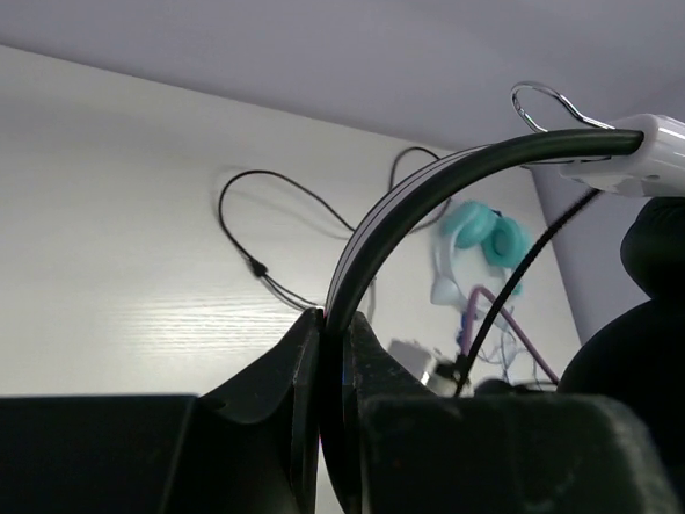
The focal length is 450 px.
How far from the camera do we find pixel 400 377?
0.088 metres

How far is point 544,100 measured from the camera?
753 millimetres

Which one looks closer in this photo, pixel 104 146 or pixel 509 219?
pixel 104 146

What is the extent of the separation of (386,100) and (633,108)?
477 millimetres

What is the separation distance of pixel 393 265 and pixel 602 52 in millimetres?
438

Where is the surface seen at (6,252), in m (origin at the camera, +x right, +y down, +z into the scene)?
(-0.328, -0.004, 0.446)

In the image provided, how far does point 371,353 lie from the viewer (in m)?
0.102

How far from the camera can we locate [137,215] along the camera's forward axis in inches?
20.57

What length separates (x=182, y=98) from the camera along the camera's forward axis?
1.992 feet

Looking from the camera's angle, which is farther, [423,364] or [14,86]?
[14,86]

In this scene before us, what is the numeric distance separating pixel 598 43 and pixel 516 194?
0.339 m

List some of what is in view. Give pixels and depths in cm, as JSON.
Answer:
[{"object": "white cup shell", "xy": [673, 152], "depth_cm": 12.5}]

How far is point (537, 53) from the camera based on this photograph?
64.5cm

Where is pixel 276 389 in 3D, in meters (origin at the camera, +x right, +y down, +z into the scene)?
(-0.012, 0.024, 0.082)

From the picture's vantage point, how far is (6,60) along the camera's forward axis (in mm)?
509

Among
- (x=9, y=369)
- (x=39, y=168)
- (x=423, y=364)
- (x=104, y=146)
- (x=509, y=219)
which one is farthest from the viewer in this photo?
(x=509, y=219)

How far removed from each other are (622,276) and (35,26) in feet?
3.139

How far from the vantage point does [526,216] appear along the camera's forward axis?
36.31 inches
